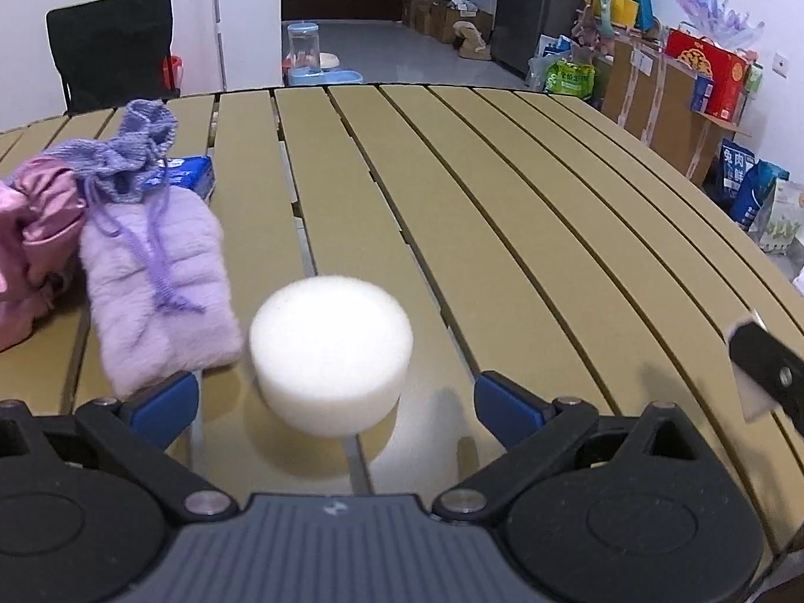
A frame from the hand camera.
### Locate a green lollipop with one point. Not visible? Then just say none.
none

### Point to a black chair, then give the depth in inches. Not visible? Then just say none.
column 111, row 47, 37.2 in

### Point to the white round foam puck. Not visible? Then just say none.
column 331, row 353

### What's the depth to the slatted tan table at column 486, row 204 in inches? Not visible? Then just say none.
About 11.2 in.

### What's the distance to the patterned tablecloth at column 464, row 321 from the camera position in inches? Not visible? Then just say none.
none

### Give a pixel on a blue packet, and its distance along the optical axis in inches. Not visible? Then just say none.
column 183, row 172, 9.9 in

